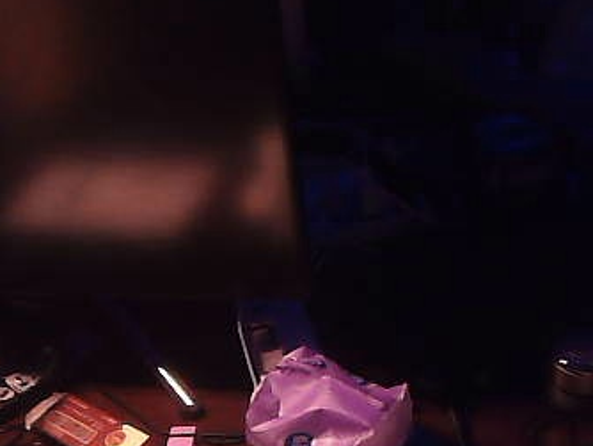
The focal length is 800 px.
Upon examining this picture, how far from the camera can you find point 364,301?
39.66 inches

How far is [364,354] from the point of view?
93.3 centimetres

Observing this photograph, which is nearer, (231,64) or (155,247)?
(231,64)

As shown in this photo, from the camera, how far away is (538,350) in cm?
91.0

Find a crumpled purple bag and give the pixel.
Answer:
[327, 414]

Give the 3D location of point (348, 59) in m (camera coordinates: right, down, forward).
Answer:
(0.086, -0.269, 1.318)

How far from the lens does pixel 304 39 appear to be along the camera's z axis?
4.181ft

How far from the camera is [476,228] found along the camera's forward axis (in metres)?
1.11

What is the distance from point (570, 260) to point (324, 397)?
1.451 feet

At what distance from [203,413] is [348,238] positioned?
323mm

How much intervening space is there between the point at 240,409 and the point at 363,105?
549 mm

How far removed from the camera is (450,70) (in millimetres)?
1131

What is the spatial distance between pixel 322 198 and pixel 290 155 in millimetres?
413

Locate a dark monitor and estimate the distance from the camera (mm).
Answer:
(29, 68), 717 mm

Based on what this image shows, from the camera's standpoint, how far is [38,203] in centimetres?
80.2

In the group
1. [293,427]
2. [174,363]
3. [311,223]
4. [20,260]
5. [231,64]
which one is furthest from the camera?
[311,223]

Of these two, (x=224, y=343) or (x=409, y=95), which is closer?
(x=224, y=343)

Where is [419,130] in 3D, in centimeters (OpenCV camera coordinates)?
(18.2, -13.6, 117.8)

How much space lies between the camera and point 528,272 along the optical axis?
1.02 meters
